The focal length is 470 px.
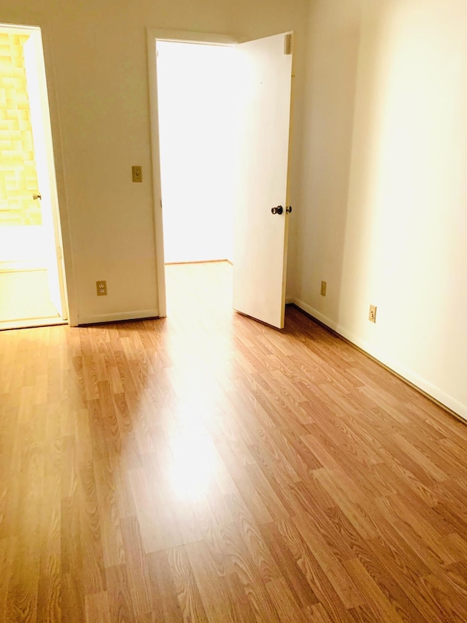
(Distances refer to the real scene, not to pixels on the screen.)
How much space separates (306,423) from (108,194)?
2191mm

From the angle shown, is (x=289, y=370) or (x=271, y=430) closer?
(x=271, y=430)

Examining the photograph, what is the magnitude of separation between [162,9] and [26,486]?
10.2ft

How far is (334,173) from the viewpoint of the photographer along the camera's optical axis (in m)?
3.40

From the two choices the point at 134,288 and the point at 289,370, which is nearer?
the point at 289,370

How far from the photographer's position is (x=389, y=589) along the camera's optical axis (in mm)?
1466

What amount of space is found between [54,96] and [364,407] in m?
2.81

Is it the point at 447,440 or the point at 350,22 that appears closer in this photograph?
the point at 447,440

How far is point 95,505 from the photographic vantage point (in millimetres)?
1818

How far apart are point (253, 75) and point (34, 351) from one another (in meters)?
2.48

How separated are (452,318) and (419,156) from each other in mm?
901

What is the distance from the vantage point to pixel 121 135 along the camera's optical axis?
3355 millimetres

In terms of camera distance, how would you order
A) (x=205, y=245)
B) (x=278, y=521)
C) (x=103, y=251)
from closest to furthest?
(x=278, y=521)
(x=103, y=251)
(x=205, y=245)

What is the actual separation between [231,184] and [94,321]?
2621 millimetres

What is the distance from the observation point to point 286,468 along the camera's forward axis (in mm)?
2033

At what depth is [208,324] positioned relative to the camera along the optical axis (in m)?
3.73

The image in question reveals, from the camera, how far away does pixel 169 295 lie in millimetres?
4461

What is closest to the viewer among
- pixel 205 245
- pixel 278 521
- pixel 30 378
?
pixel 278 521

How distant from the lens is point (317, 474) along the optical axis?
6.54ft

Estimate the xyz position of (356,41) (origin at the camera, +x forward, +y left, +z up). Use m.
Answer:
(3.00, -0.80, 1.75)

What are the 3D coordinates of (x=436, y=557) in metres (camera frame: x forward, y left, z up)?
(1.58, -0.69, -0.83)

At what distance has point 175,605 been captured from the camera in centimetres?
142

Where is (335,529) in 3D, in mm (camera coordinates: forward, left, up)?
(1702, -369, -788)
